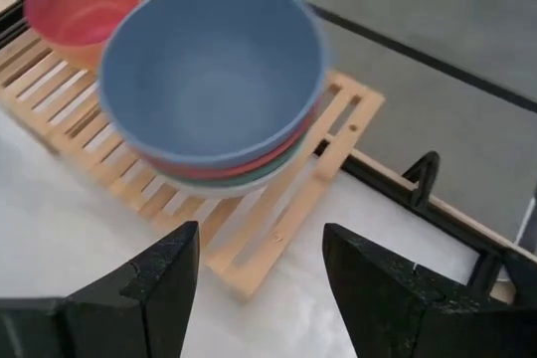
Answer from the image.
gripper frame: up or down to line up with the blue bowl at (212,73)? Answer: up
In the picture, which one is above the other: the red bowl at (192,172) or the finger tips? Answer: the red bowl at (192,172)
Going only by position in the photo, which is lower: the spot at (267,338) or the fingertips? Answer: the spot at (267,338)
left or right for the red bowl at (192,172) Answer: left
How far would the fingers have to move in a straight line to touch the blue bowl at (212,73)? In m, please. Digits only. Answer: 0.194
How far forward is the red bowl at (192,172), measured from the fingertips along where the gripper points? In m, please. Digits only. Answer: 0.093
